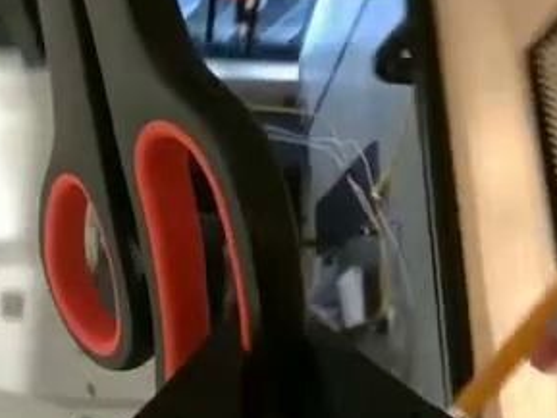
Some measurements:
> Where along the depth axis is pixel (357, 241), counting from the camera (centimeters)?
330.1 centimeters.
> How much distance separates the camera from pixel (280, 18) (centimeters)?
434.1 centimeters.
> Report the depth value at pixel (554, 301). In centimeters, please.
20.0 centimeters.
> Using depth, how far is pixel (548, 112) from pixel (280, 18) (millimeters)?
4132 millimeters.
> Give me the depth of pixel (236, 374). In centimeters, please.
8.0 centimeters.
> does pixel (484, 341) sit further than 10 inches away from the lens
Yes.
